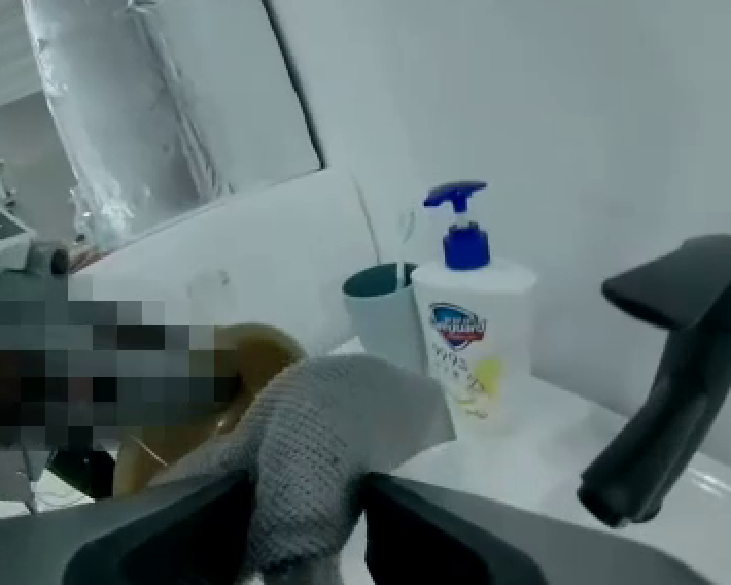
1. Compute the depth of pixel (311, 124) in camera coordinates. In cm, please. Digits only.
49.3
2. Depth to pixel (332, 99), please. In cm, please. Digits only.
42.3
3. How far would I have to move to get from pixel (546, 511) to pixel (217, 104) in a straight line, in cm? Digits only.
60.8
4. How far do you reckon pixel (454, 254) is from pixel (332, 99), in cm? Digits only.
34.7
5. From the camera, how far is pixel (206, 190), in cm? Digits only.
42.1
6. how far between pixel (206, 190) and pixel (536, 136)
In cm, please. Digits only.
42.2
7. Is pixel (454, 254) at less than 50 centimetres from the camera? Reply YES or NO.
YES
